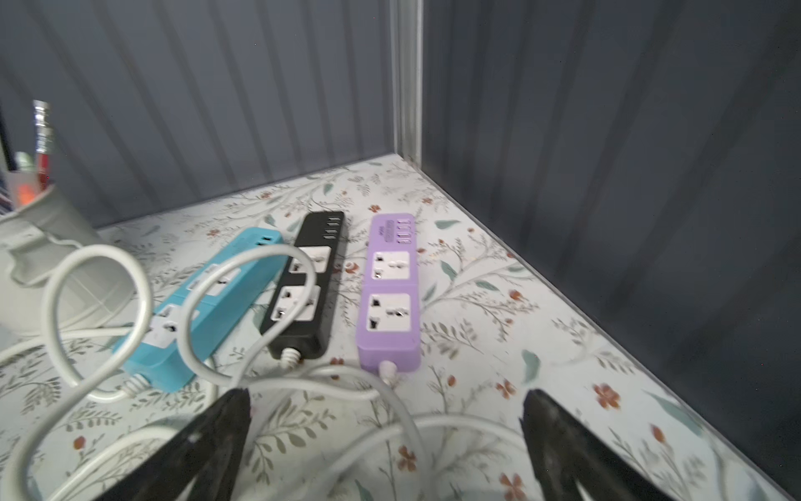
(1) With the camera turned upside down around its lens axis, which side of the blue power strip seen at column 157, row 360 would the black power strip seen at column 307, row 335 be on, left or right?
Solution: Left.
(2) Turn this photo 90° to the right: does the black power strip seen at column 307, row 335 end up above or below the blue power strip seen at column 157, row 360?
Solution: Below.
